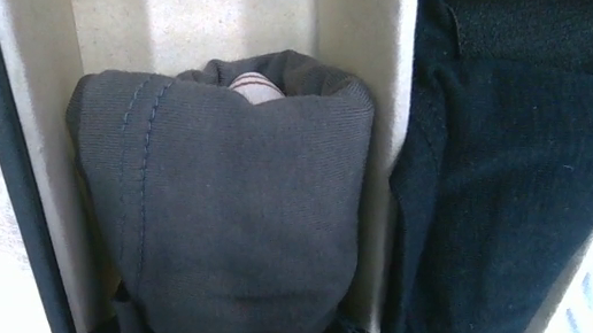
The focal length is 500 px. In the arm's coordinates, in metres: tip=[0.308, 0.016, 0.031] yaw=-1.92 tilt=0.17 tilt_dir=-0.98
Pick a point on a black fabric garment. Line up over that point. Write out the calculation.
Black fabric garment: at (554, 83)
Going straight down, the gripper lands at: (217, 248)
Error right in the image ≈ 0.057 m
Error up in the image ≈ 0.078 m
Image right, in the arm's axes = (cos(yaw), sin(yaw)) = (cos(-1.92), sin(-1.92)) = (-0.342, -0.940)
Image up, in the arm's axes = (-sin(yaw), cos(yaw)) = (0.940, -0.342)
Move = error right * image right + error up * image up = 0.057 * (-0.342, -0.940) + 0.078 * (0.940, -0.342) = (0.054, -0.080) m
Target = tip + move = (0.308, 0.016) + (0.054, -0.080) = (0.362, -0.064) m
Length of the move = sqrt(0.054^2 + (-0.080)^2) = 0.097 m
Lined up before the move (within 0.02 m)? 0.097 >= 0.02, so no
